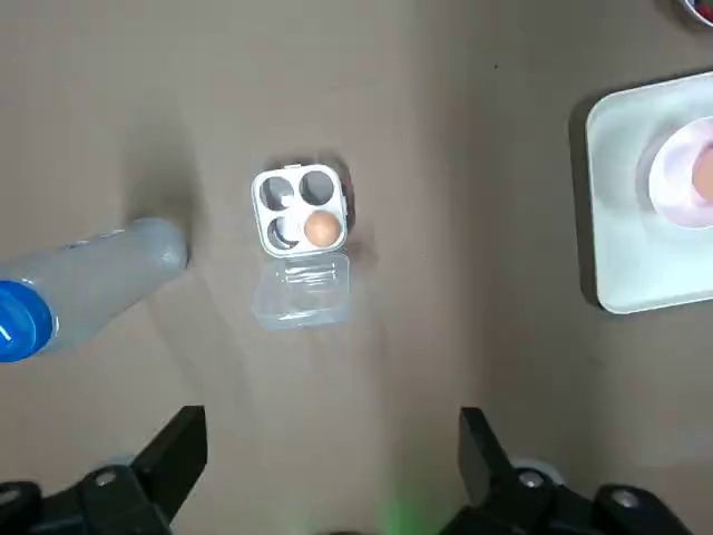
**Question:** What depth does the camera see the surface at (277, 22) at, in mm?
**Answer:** roughly 476 mm

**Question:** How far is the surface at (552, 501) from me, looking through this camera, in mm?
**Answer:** roughly 89 mm

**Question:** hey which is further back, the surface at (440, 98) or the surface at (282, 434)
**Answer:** the surface at (282, 434)

